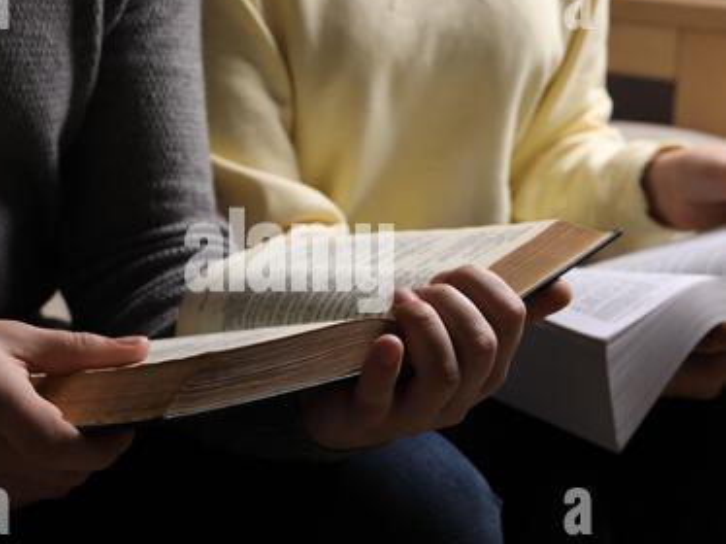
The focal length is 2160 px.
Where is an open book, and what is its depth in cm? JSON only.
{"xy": [303, 315], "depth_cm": 103.1}
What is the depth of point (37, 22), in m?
1.14
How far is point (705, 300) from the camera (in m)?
1.18
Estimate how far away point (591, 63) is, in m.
1.44
